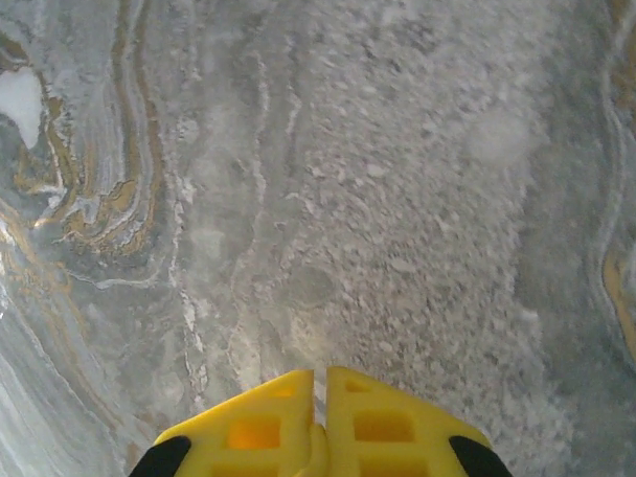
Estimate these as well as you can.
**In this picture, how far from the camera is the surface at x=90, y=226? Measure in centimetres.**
Depth: 11.4 centimetres.

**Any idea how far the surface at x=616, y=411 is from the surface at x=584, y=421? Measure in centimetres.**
Best guess: 0.7 centimetres.

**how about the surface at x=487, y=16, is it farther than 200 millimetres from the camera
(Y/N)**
N

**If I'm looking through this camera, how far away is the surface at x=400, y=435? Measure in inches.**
2.8 inches.

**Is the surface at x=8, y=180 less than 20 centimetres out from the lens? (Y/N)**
Y

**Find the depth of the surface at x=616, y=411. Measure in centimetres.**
9.0 centimetres, roughly.

